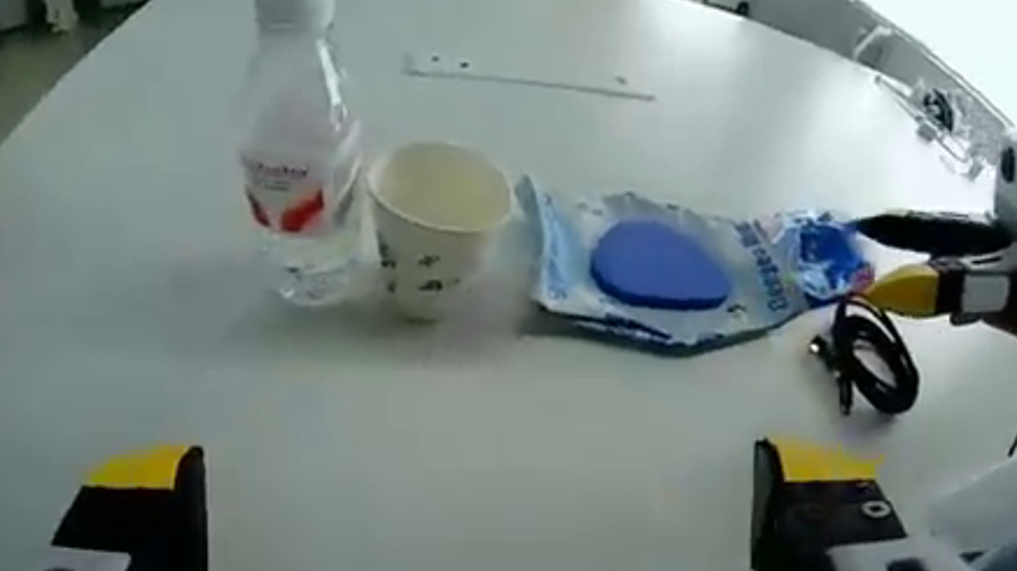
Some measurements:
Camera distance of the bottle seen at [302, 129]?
7.6 inches
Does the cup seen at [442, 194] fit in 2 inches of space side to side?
no
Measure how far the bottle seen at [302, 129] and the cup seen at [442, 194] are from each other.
3.5 inches
